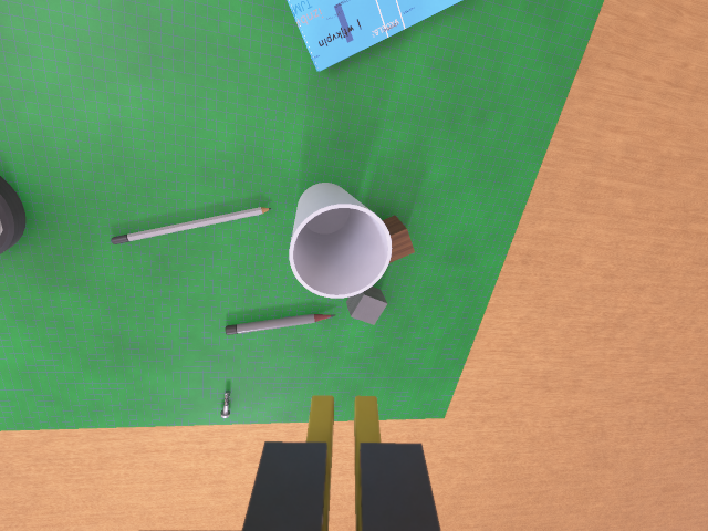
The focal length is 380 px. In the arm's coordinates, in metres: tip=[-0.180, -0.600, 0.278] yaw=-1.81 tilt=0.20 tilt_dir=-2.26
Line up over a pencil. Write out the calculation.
Pencil: at (188, 225)
Spot straight below the gripper: (301, 208)
Offset right in the picture ≈ -0.106 m
Offset up in the picture ≈ -0.022 m
Picture right, in the arm's axes = (cos(yaw), sin(yaw)) = (cos(-1.81), sin(-1.81)) = (-0.237, -0.972)
Picture up, in the arm's axes = (-sin(yaw), cos(yaw)) = (0.972, -0.237)
Move = offset right * picture right + offset up * picture up = -0.106 * (-0.237, -0.972) + (-0.022) * (0.972, -0.237) = (0.004, 0.108) m
Goal = tip + move = (-0.180, -0.600) + (0.004, 0.108) = (-0.176, -0.492) m
Distance to move = sqrt(0.004^2 + 0.108^2) = 0.108 m
Lined up before the move (within 0.02 m)? 0.108 >= 0.02, so no
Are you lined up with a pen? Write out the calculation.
Pen: at (276, 323)
Spot straight below the gripper: (301, 208)
Offset right in the picture ≈ -0.032 m
Offset up in the picture ≈ -0.140 m
Picture right, in the arm's axes = (cos(yaw), sin(yaw)) = (cos(-1.81), sin(-1.81)) = (-0.237, -0.972)
Picture up, in the arm's axes = (-sin(yaw), cos(yaw)) = (0.972, -0.237)
Move = offset right * picture right + offset up * picture up = -0.032 * (-0.237, -0.972) + (-0.140) * (0.972, -0.237) = (-0.128, 0.064) m
Goal = tip + move = (-0.180, -0.600) + (-0.128, 0.064) = (-0.308, -0.536) m
Distance to move = sqrt((-0.128)^2 + 0.064^2) = 0.143 m
Lined up (within 0.02 m)? 0.143 >= 0.02, so no
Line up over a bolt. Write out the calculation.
Bolt: at (226, 406)
Spot straight below the gripper: (301, 208)
Offset right in the picture ≈ -0.099 m
Offset up in the picture ≈ -0.259 m
Picture right, in the arm's axes = (cos(yaw), sin(yaw)) = (cos(-1.81), sin(-1.81)) = (-0.237, -0.972)
Picture up, in the arm's axes = (-sin(yaw), cos(yaw)) = (0.972, -0.237)
Move = offset right * picture right + offset up * picture up = -0.099 * (-0.237, -0.972) + (-0.259) * (0.972, -0.237) = (-0.228, 0.158) m
Goal = tip + move = (-0.180, -0.600) + (-0.228, 0.158) = (-0.408, -0.442) m
Distance to move = sqrt((-0.228)^2 + 0.158^2) = 0.277 m
Lined up before the move (within 0.02 m)? 0.277 >= 0.02, so no
